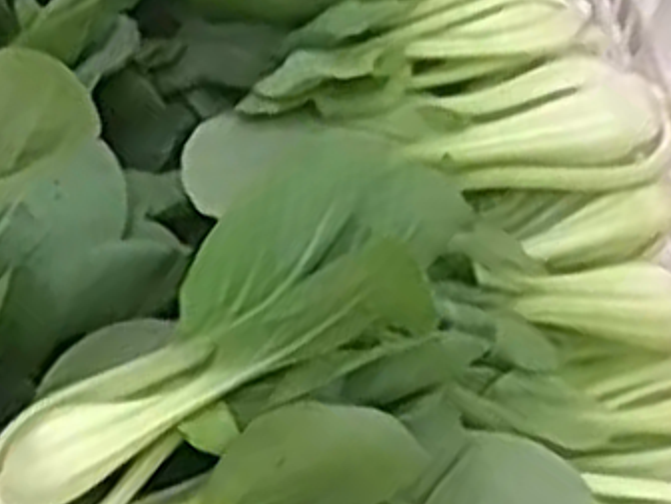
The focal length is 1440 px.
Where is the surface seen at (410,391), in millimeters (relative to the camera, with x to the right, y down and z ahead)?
(25, 46, 479)

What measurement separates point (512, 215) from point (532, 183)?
1.7cm

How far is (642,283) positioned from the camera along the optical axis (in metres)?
0.553

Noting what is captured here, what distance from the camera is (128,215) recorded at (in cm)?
52.9

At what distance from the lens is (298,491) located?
44.3 cm

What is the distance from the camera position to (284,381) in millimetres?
468

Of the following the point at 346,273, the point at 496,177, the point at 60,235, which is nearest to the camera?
the point at 346,273

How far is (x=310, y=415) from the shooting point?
1.440ft

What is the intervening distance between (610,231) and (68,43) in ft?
0.733

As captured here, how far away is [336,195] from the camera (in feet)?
1.540

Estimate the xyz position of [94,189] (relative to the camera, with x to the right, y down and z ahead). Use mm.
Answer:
(-88, -23, 520)

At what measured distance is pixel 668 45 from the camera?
0.570 m

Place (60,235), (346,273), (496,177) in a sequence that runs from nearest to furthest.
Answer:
(346,273), (60,235), (496,177)

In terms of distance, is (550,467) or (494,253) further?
(494,253)

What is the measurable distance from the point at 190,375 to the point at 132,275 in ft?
0.220

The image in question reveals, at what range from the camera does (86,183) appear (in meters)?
0.520

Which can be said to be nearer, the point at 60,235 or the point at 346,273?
the point at 346,273

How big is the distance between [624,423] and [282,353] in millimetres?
141

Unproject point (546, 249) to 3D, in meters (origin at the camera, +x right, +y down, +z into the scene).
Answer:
(0.082, -0.001, 0.564)

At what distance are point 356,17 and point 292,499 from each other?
0.200 meters

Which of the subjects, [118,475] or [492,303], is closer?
[118,475]

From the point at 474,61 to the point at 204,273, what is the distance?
0.176 metres

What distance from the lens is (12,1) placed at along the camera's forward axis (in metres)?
0.576
